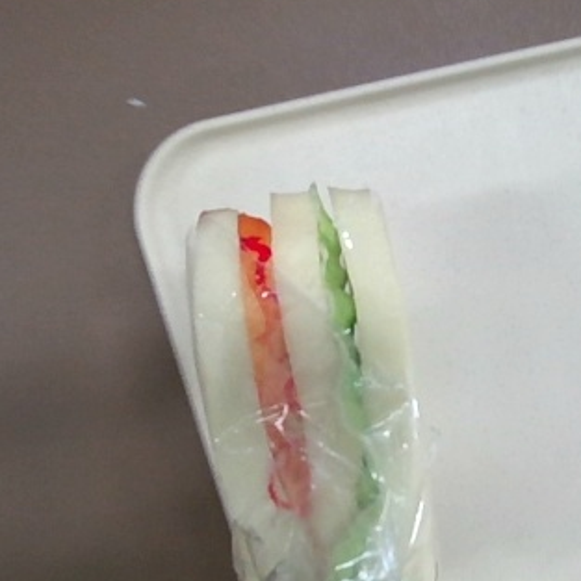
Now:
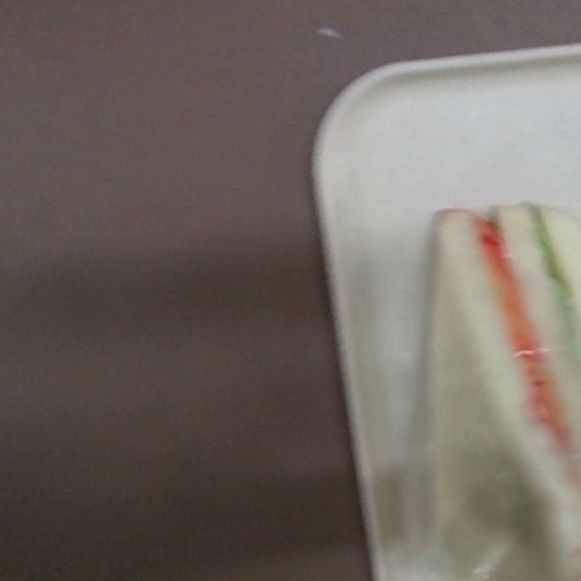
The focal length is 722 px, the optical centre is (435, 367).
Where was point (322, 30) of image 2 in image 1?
[129, 101]
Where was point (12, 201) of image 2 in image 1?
out of view
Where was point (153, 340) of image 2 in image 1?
[4, 414]
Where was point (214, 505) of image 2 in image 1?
[89, 570]
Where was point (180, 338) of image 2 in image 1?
[32, 408]
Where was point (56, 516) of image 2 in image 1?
out of view
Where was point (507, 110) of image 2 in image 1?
[312, 152]
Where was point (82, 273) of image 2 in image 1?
out of view
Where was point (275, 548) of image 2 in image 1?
out of view
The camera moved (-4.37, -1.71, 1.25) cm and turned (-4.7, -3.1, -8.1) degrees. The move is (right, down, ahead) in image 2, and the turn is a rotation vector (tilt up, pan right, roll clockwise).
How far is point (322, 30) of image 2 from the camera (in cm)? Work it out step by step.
Match in image 1: (129, 101)
Lens distortion: small
With the camera's turn undone = (129, 101) rotated by (4.7, 3.1, 8.1) degrees = (209, -1)
Parallax in x = 209 - 322 = -113 px
Pixels from centre = 209 - 435 = -226 px
Depth = (focal length × move right - pixels from centre × move ahead) / parallax = (722 × (-4.37) - (-226) × 1.25) / (-113) = (-3155.14 - (-282.5)) / (-113) = -2872.64 / (-113) = 25.4 cm
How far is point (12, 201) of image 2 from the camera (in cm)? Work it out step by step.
Match in image 1: out of view, so can't triangulate
Depth by eye ≈ 25.7 cm
